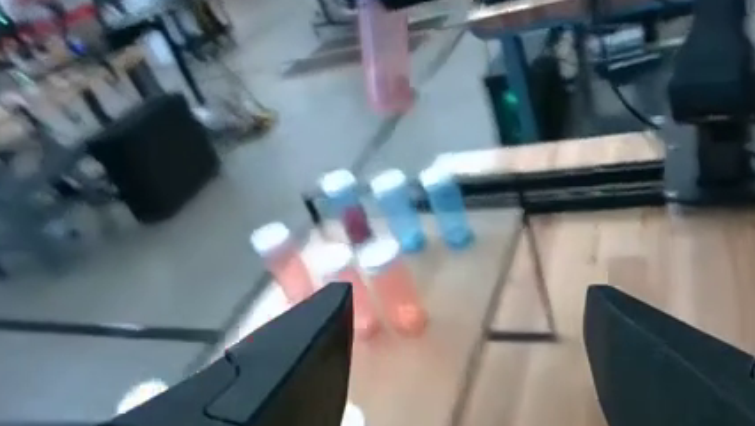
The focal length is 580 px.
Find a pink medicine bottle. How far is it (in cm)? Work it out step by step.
Pixel: (381, 23)
Opposite edges: (362, 47), (408, 39)
Span in pixels = √((408 - 362)² + (47 - 39)²) = 47 px
True span ≈ 2.3 cm
Distance = focal length × true span / span in pixels = 580 × 2.3 / 47 = 28.4 cm
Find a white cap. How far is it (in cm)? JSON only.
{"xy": [378, 252], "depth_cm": 35.6}
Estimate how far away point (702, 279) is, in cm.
53.8
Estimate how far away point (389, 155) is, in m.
3.060
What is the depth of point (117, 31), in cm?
376.6
